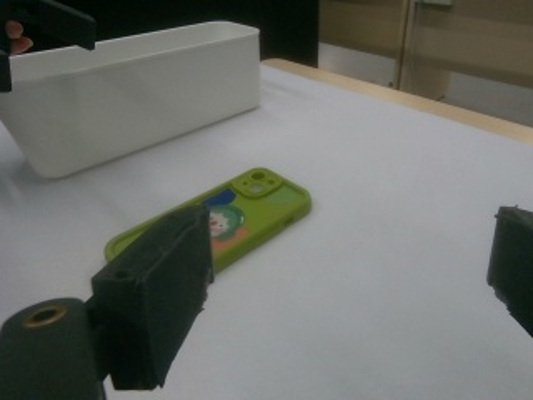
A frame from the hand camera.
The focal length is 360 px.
1. The bin, length end to end? (Unit: centimeters)
26.3 cm
